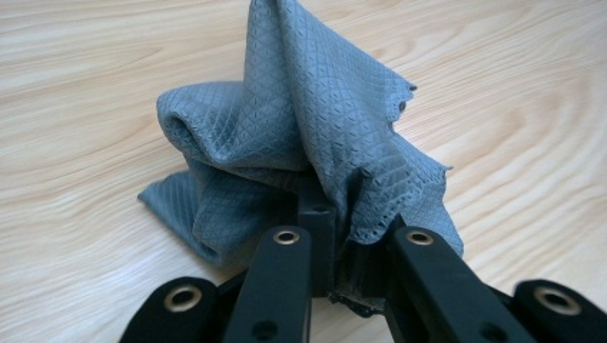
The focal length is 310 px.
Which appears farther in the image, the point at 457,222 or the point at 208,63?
the point at 208,63

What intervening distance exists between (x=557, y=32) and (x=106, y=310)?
0.419m

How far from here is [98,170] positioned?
0.153 meters

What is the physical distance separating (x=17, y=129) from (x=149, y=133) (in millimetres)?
65

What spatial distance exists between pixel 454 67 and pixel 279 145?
0.699 ft

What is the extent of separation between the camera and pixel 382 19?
27.5 cm

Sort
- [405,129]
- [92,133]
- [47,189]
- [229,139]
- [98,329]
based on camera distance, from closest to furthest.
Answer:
[229,139] < [98,329] < [47,189] < [92,133] < [405,129]

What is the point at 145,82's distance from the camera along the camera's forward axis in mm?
193

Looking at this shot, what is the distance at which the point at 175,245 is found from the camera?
0.136 meters

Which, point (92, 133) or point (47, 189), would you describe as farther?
point (92, 133)

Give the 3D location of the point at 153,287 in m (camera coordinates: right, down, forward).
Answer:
(-0.061, 0.047, 0.125)

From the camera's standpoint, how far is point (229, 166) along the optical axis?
0.303 feet

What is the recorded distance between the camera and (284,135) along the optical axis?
8.9 cm

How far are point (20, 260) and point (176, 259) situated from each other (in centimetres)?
6.1

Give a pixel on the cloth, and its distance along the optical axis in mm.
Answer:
(308,135), 82 mm

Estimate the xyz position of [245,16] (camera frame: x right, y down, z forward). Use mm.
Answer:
(-47, -125, 249)

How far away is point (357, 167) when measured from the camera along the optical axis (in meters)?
0.081

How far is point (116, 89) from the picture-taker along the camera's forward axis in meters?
0.186
